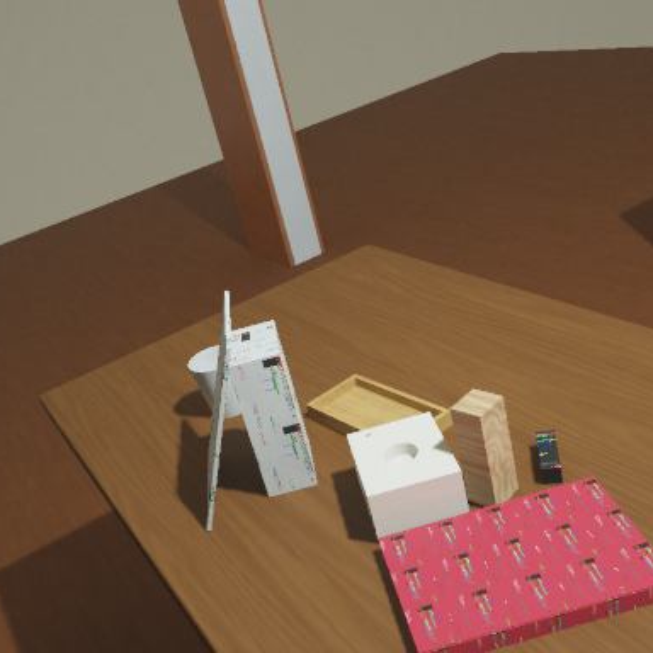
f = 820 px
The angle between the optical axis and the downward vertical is 65°.
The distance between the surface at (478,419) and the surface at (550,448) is 13.5 centimetres.
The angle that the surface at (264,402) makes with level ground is 90°.
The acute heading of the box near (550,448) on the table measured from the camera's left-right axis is 82°.
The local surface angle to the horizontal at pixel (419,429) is 0°.
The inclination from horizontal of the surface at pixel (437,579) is 0°.
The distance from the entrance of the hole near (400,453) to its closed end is 1.6 centimetres.
